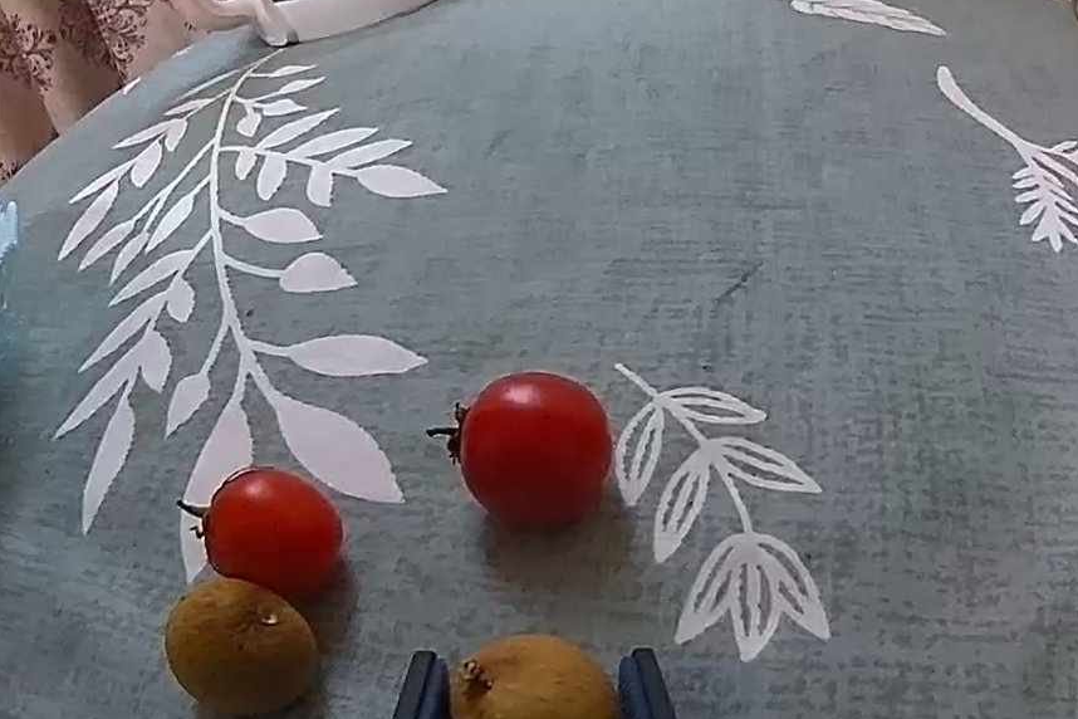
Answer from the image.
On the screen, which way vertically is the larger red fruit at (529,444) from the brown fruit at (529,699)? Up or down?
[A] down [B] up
[B]
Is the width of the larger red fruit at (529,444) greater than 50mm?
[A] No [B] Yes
[A]
